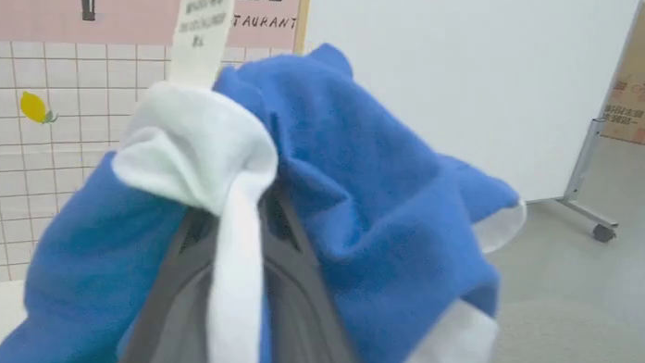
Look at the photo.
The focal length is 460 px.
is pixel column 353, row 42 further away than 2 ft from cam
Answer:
yes
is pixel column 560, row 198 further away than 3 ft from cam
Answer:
yes
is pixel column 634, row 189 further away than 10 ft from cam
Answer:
no
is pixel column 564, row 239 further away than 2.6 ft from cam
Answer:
yes
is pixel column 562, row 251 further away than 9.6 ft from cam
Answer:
no
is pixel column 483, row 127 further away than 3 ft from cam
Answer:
yes
